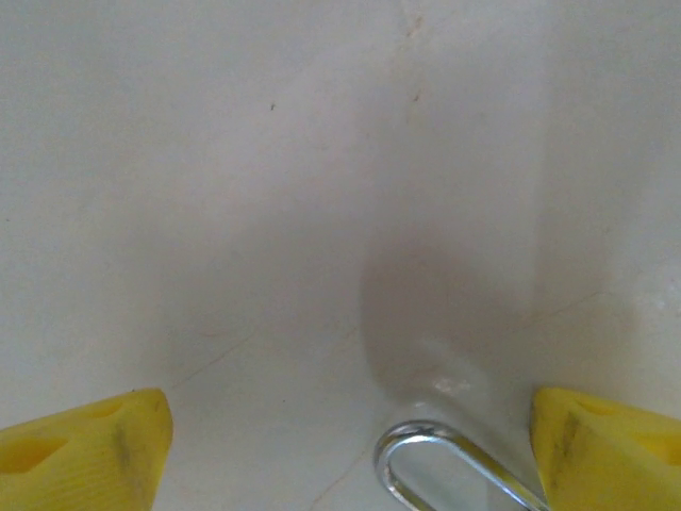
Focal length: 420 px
<question>what is distance of the spot at pixel (535, 344) to the camera</question>
<answer>About 8.7 cm</answer>
<question>How far from the spot at pixel (653, 185) is the spot at pixel (353, 228)?</question>
<answer>About 5.5 cm</answer>
<question>How far is the spot at pixel (445, 491) to the spot at pixel (299, 83)?</question>
<answer>About 10.0 cm</answer>
<question>Looking at this photo, what's the depth of the spot at pixel (353, 228)?</question>
<answer>About 8.7 cm</answer>
<question>The spot at pixel (653, 185) and the spot at pixel (445, 491): which one is nearer to the camera?</question>
<answer>The spot at pixel (653, 185)</answer>
<question>distance the spot at pixel (413, 336) and the spot at pixel (173, 73)</question>
<answer>About 7.4 cm</answer>
